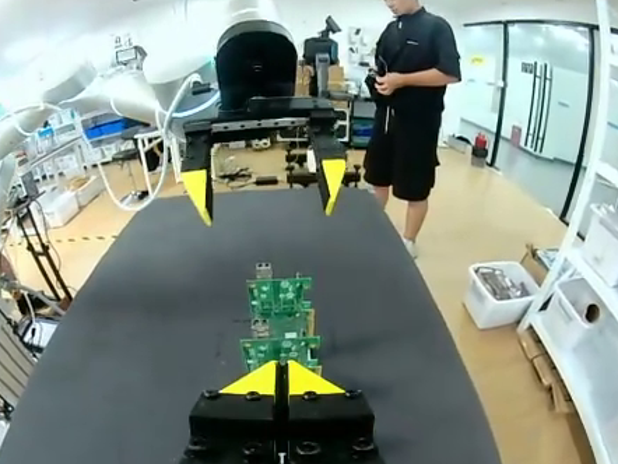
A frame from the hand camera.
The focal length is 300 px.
Along the camera's viewing axis, the point at (350, 25) is 3482mm out.
Given the point at (264, 303) and the point at (471, 334), the farther one from the lens is the point at (471, 334).
In camera coordinates, the point at (260, 243) has a depth of 602mm.
The point at (46, 331) and the point at (73, 276) differ in depth, and the closer of them is the point at (46, 331).
Seen from the camera, the point at (306, 101) lies at a depth of 254mm.
